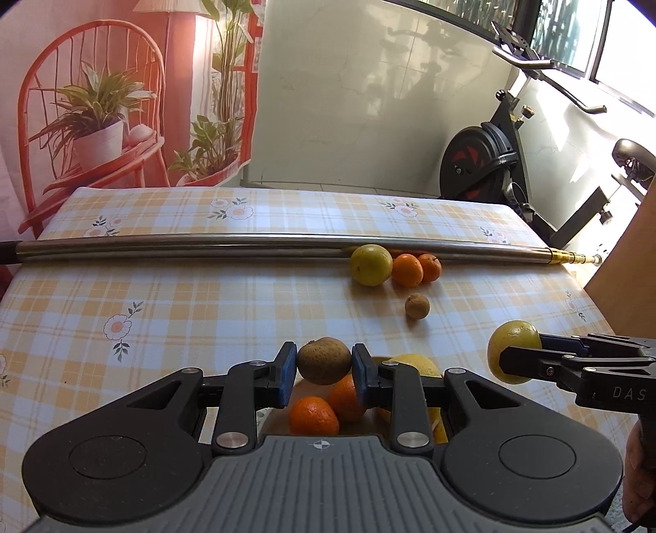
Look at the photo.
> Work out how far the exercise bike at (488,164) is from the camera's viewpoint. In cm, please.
Looks like 105.9 cm.
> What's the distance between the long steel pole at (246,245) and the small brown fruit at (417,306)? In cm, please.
Approximately 19.8 cm.
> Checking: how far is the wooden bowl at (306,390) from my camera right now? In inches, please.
8.7 in or so.
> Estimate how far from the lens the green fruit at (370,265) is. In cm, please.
I'd say 32.6 cm.
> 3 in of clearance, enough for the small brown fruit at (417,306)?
Yes.
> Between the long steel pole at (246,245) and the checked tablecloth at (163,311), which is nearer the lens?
The checked tablecloth is closer to the camera.
